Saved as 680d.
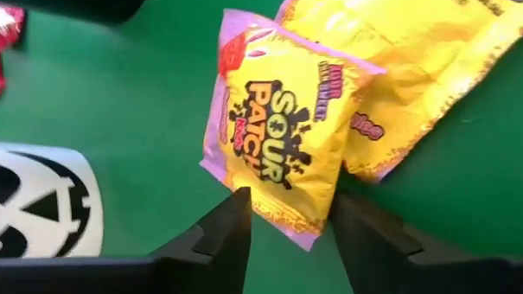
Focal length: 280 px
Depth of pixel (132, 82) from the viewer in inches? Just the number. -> 7.6
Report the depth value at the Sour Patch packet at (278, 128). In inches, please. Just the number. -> 4.0
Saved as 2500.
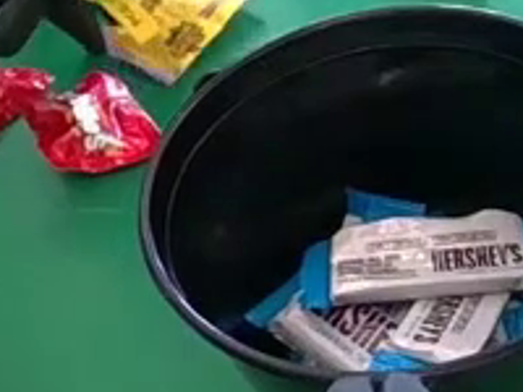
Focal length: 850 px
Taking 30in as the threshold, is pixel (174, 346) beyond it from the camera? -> no
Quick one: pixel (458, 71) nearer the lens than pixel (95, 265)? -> yes
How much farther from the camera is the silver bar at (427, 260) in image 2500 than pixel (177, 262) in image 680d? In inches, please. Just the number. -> 10.0
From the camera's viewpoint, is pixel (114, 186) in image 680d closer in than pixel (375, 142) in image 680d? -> no
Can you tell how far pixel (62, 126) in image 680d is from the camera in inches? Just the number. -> 10.3
